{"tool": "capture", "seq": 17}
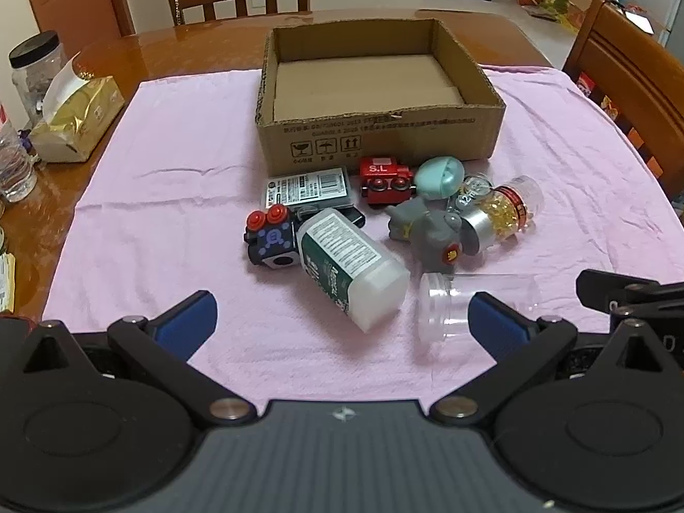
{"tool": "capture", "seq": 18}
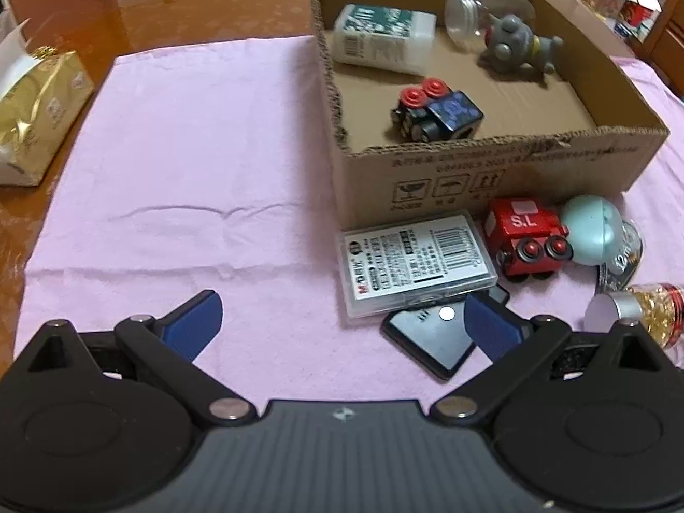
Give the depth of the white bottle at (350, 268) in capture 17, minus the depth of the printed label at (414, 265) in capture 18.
1.8 inches
